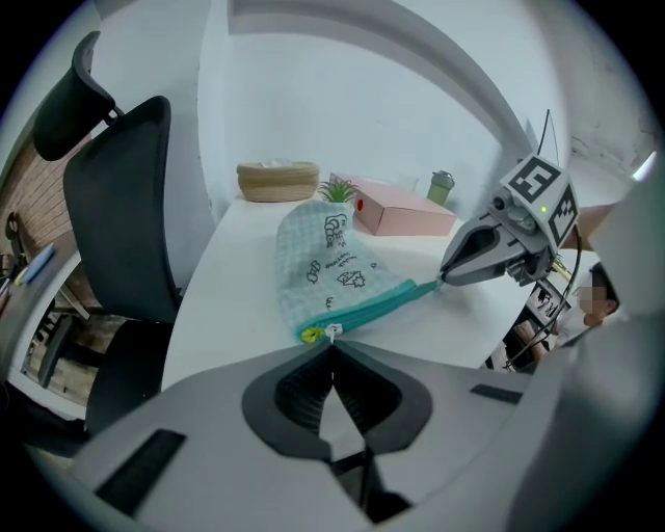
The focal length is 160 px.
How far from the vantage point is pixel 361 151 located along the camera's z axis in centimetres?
55.2

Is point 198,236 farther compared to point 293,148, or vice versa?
point 293,148

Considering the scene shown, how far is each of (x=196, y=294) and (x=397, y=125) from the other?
0.831 m

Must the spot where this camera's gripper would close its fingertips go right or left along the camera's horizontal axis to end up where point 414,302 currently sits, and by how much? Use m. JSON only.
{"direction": "right", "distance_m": 0.088}

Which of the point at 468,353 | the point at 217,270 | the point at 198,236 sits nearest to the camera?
the point at 468,353

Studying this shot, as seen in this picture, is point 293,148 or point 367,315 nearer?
point 367,315

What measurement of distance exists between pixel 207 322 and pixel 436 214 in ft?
1.368

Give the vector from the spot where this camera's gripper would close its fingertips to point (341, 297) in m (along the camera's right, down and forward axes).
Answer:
(0.001, -0.021, 0.038)

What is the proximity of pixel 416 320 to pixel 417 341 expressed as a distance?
0.025 metres

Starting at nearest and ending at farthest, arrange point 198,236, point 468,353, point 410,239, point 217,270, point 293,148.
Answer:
point 468,353
point 217,270
point 410,239
point 198,236
point 293,148

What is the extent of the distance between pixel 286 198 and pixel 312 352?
378 mm

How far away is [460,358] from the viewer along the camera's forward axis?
115 millimetres

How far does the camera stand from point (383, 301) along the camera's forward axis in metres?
0.139

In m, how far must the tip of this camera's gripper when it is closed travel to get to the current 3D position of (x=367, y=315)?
0.038

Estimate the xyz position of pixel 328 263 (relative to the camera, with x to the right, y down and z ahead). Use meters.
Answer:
(-0.003, -0.001, 0.177)

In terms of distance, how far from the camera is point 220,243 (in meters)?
0.213

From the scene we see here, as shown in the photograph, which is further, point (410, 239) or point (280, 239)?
point (410, 239)

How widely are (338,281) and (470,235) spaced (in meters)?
0.191

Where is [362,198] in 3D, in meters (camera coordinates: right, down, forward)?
(0.064, -0.137, 0.313)

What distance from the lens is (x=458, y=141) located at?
587 millimetres

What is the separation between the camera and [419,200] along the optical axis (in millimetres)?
349

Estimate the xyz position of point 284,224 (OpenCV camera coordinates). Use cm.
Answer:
(-5.5, -4.6, 17.5)

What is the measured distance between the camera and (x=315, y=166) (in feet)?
1.235

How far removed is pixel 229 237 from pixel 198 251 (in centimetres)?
34.3

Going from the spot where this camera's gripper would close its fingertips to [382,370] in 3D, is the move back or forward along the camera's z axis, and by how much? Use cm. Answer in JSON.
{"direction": "back", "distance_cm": 4.4}

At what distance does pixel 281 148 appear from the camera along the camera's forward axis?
471mm

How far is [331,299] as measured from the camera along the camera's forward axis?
14.6 centimetres
